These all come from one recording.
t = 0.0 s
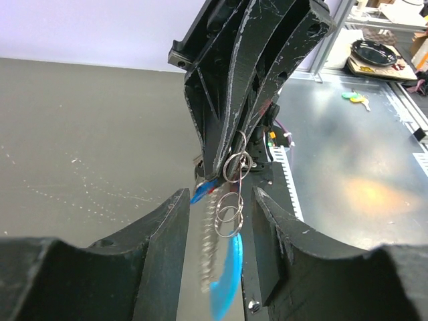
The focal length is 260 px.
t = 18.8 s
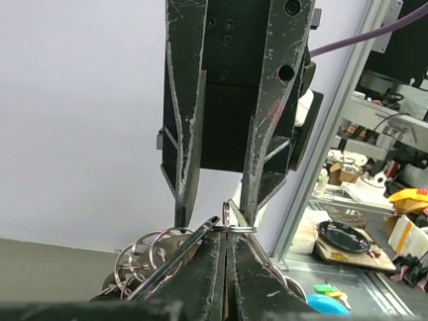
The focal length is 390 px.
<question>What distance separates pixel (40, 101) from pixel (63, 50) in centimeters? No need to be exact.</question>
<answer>10</answer>
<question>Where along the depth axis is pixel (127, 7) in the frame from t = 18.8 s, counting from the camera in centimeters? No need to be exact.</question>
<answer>69</answer>
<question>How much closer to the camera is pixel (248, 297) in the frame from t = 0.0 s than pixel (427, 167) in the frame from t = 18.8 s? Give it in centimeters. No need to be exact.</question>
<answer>433</answer>
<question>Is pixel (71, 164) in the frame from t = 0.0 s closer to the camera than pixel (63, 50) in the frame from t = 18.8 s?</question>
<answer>yes</answer>
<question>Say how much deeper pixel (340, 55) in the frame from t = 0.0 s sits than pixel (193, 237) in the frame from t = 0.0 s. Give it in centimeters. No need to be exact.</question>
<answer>37</answer>
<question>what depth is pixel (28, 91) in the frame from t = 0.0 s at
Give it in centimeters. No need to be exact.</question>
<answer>61</answer>
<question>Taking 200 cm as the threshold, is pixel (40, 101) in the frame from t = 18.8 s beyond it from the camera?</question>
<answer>no</answer>
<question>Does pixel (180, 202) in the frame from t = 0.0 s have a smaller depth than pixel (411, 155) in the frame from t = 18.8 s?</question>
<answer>yes</answer>
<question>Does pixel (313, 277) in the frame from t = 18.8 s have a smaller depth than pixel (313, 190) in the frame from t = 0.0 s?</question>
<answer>no</answer>
